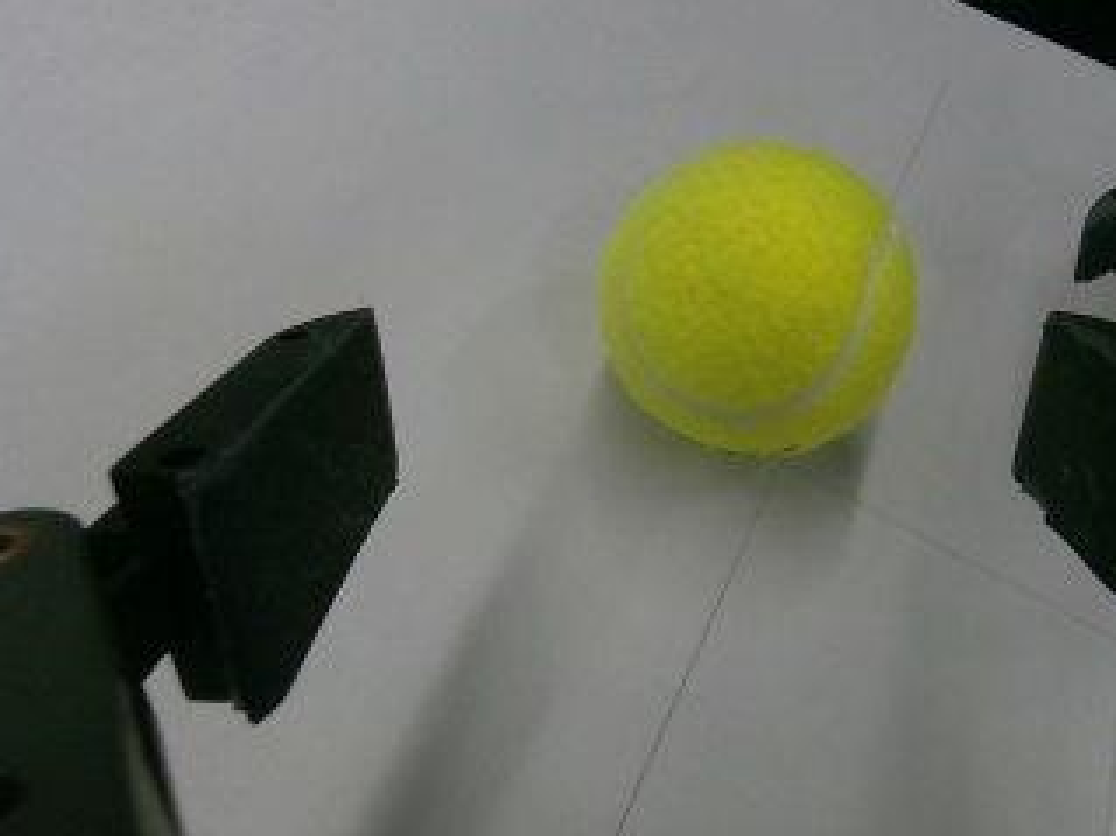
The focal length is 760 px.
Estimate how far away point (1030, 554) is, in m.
0.188
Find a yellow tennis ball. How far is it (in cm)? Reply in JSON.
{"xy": [757, 302], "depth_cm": 13.5}
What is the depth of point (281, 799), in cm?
13.0
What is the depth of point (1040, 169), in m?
0.275
